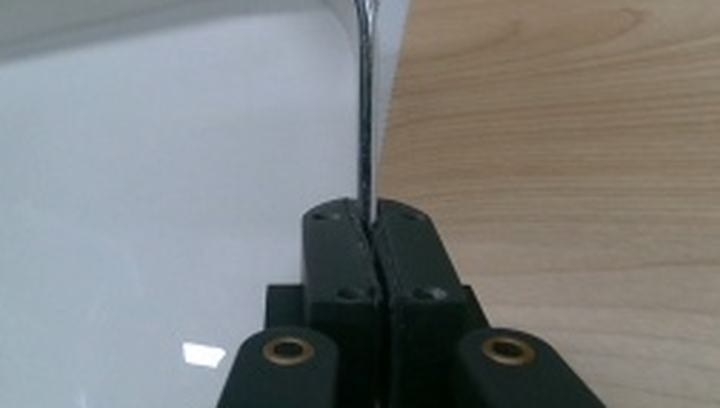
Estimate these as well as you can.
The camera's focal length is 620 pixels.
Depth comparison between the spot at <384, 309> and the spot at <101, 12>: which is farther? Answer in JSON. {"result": "spot at <101, 12>"}
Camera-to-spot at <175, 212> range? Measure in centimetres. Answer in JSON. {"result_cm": 14.7}
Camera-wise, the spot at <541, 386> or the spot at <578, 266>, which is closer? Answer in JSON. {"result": "spot at <541, 386>"}
